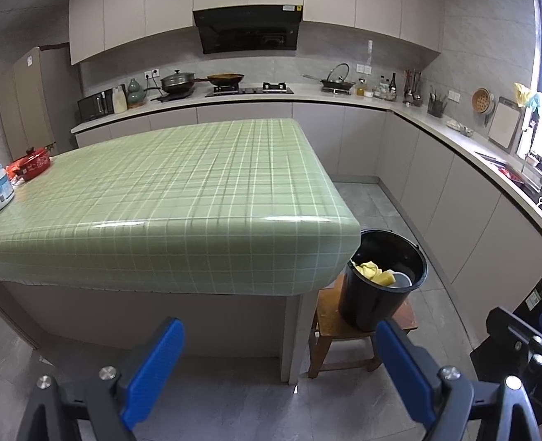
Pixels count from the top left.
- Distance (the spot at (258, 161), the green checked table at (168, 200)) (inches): 9.7
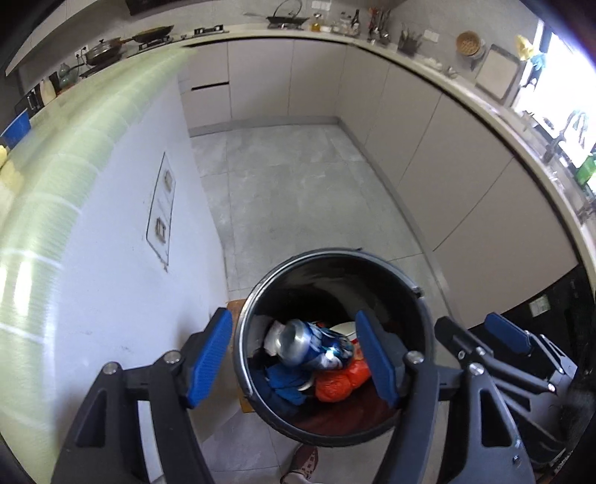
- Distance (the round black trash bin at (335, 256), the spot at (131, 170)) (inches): 11.2
